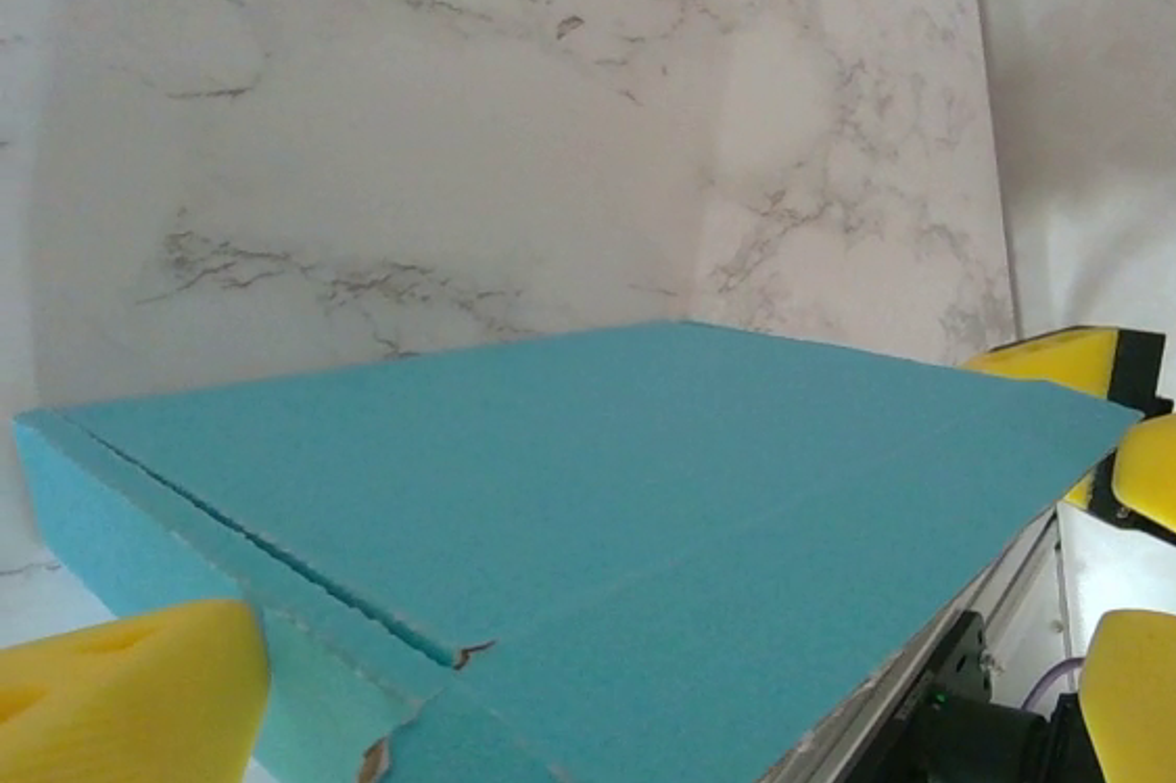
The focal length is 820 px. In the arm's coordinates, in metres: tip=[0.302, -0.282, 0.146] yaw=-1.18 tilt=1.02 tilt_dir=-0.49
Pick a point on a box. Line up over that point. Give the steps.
Box: pixel (629, 527)
Going straight down, the gripper lands at: (674, 650)
Offset right in the image ≈ 0.011 m (as if seen from straight overhead; perspective puts the point's pixel left of the landing spot)
Offset up in the image ≈ 0.012 m
Image right, in the arm's axes = (cos(yaw), sin(yaw)) = (cos(-1.18), sin(-1.18)) = (0.381, -0.925)
Image up, in the arm's axes = (-sin(yaw), cos(yaw)) = (0.925, 0.381)
Move = offset right * image right + offset up * image up = 0.011 * (0.381, -0.925) + 0.012 * (0.925, 0.381) = (0.015, -0.006) m
New position = tip + move = (0.302, -0.282) + (0.015, -0.006) = (0.317, -0.288) m
Distance to move = sqrt(0.015^2 + (-0.006)^2) = 0.016 m
Lined up before moving (within 0.02 m)? 0.016 < 0.02, so yes
